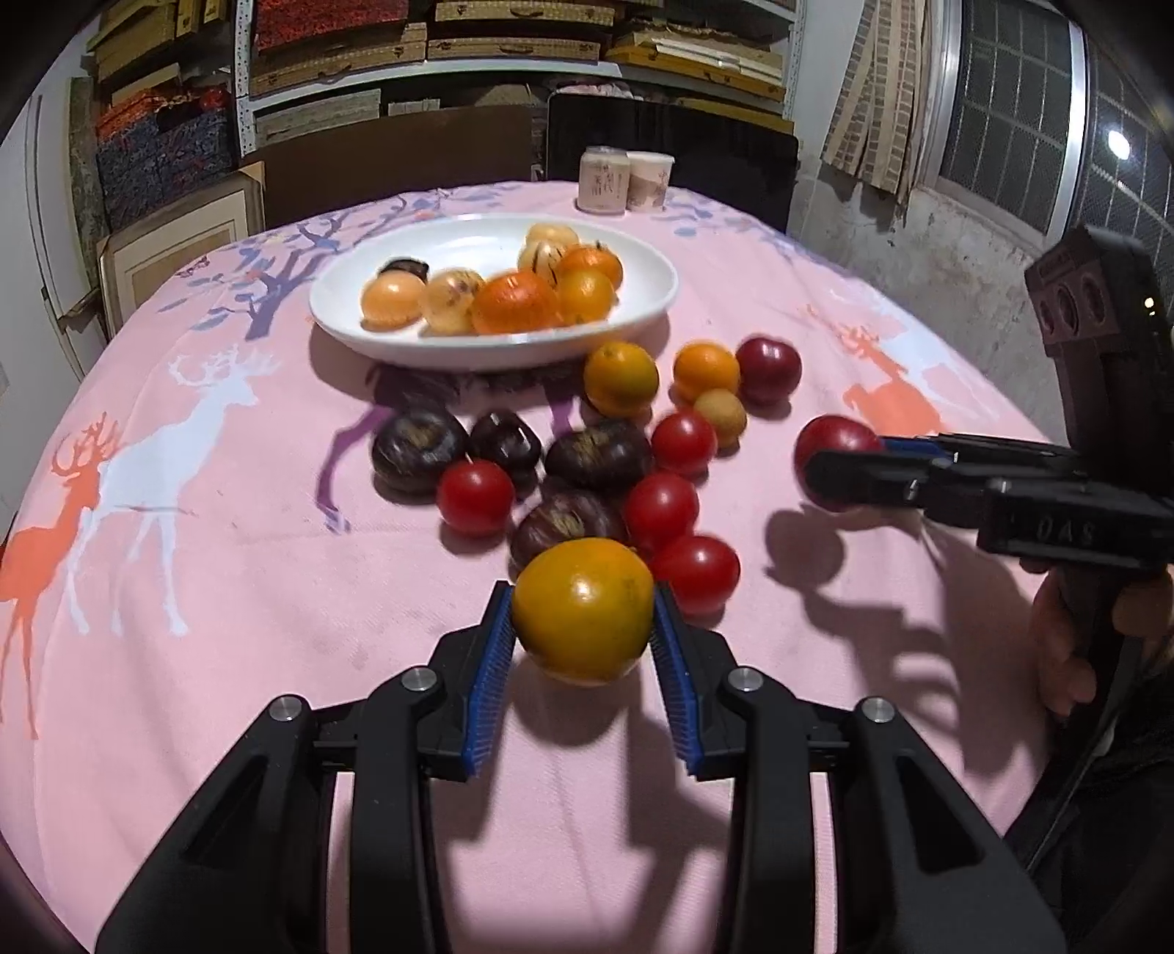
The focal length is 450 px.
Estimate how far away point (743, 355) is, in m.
0.235
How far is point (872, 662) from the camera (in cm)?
13.9
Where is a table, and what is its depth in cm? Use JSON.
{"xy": [219, 624], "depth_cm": 12.7}
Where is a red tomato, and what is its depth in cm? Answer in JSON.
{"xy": [698, 573], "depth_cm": 14.2}
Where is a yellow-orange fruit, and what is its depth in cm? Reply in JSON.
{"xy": [582, 607], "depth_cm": 10.0}
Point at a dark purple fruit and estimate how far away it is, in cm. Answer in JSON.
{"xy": [560, 517], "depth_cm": 15.9}
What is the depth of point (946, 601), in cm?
15.6
